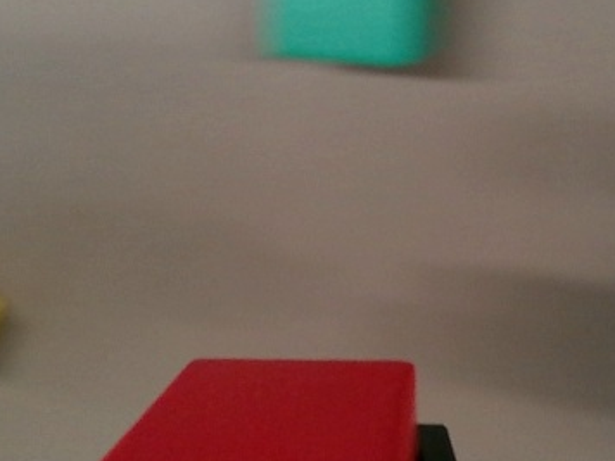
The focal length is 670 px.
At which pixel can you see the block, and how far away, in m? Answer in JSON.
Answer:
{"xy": [251, 460], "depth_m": 0.113}

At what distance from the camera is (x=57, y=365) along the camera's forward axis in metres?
0.373

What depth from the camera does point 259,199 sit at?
302 mm

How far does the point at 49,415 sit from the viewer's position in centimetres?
38.6

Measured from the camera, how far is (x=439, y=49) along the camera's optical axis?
0.840 ft

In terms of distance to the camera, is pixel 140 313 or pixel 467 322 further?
pixel 140 313

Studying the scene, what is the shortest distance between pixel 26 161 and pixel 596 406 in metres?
0.289

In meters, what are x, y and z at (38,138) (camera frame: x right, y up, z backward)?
(-0.129, 0.045, -0.330)

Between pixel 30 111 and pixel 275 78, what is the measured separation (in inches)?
5.03

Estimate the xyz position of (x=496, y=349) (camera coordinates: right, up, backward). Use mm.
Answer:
(82, -52, -286)

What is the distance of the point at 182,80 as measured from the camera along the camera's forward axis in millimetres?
296

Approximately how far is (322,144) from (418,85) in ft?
0.158

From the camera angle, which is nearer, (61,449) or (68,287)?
(68,287)

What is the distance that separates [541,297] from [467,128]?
77 mm

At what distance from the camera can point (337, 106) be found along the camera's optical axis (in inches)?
10.89

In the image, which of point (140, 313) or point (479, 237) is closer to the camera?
point (479, 237)

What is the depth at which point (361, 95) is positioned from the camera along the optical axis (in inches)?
10.71

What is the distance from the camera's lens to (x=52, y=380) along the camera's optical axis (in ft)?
1.237
